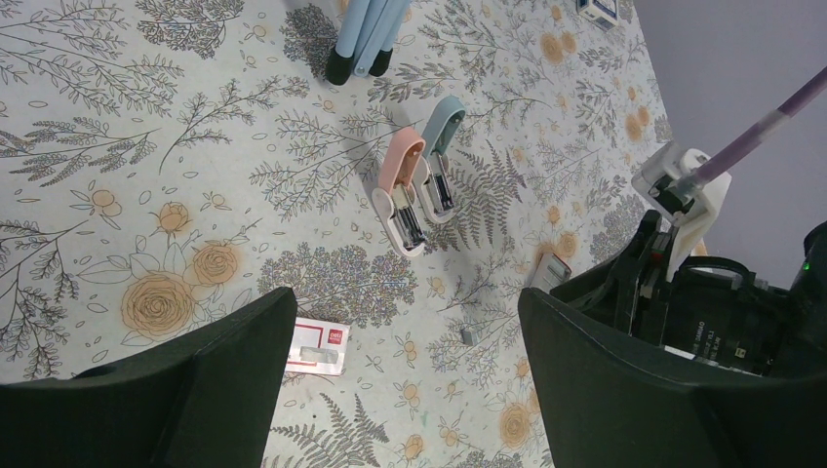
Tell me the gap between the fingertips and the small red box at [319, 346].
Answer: Approximately 0.169m.
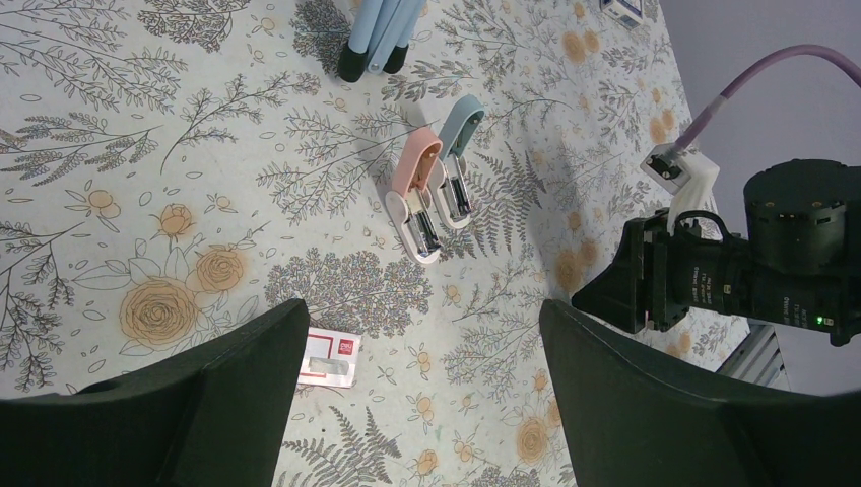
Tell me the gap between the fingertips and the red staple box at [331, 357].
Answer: Approximately 0.167m.
